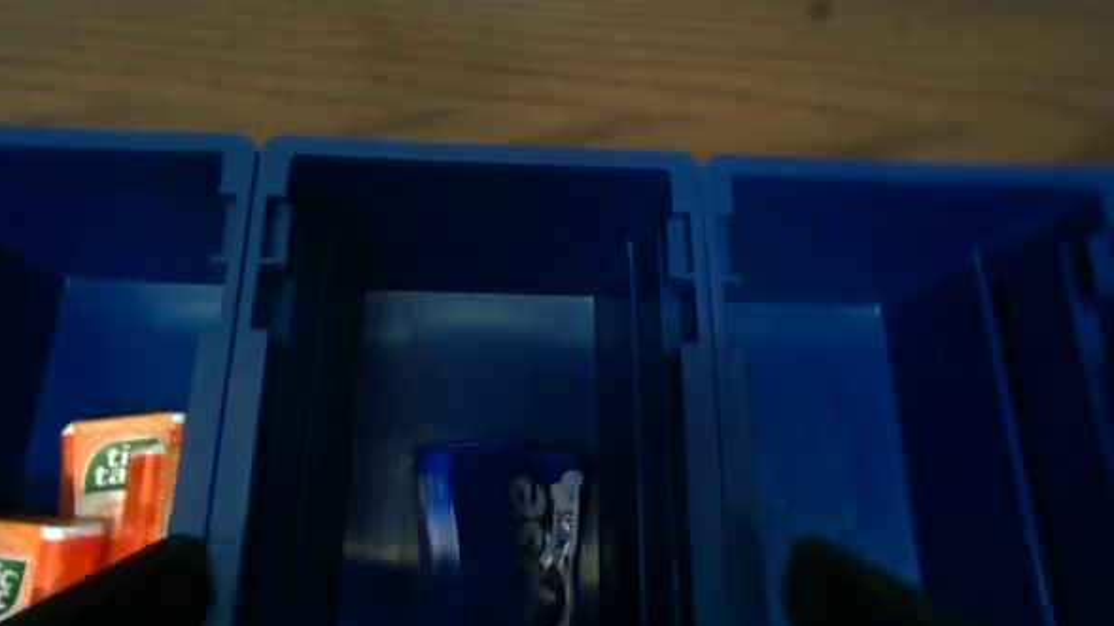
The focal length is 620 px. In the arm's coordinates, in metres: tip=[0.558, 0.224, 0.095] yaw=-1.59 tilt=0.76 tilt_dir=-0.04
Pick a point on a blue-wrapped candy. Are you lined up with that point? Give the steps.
Blue-wrapped candy: pixel (513, 539)
Going straight down, the gripper lands at: (500, 528)
Offset right in the image ≈ 0.004 m
Offset up in the image ≈ -0.003 m
Image right, in the arm's axes = (cos(yaw), sin(yaw)) = (cos(-1.59), sin(-1.59)) = (-0.019, -1.000)
Image up, in the arm's axes = (-sin(yaw), cos(yaw)) = (1.000, -0.019)
Move = offset right × image right + offset up × image up = 0.004 × (-0.019, -1.000) + (-0.003) × (1.000, -0.019) = (-0.003, -0.004) m
Target = tip + move = (0.558, 0.224) + (-0.003, -0.004) = (0.555, 0.220) m
Distance to move = √((-0.003)² + (-0.004)²) = 0.005 m
Lined up (within 0.02 m)? 0.005 < 0.02, so yes
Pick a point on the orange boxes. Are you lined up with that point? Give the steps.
Orange boxes: pixel (114, 471)
Going straight down, the gripper lands at: (500, 528)
Offset right in the image ≈ -0.111 m
Offset up in the image ≈ 0.012 m
Image right, in the arm's axes = (cos(yaw), sin(yaw)) = (cos(-1.59), sin(-1.59)) = (-0.019, -1.000)
Image up, in the arm's axes = (-sin(yaw), cos(yaw)) = (1.000, -0.019)
Move = offset right × image right + offset up × image up = -0.111 × (-0.019, -1.000) + 0.012 × (1.000, -0.019) = (0.014, 0.111) m
Target = tip + move = (0.558, 0.224) + (0.014, 0.111) = (0.572, 0.335) m
Distance to move = √(0.014² + 0.111²) = 0.112 m
Lined up (within 0.02 m)? 0.112 ≥ 0.02, so no
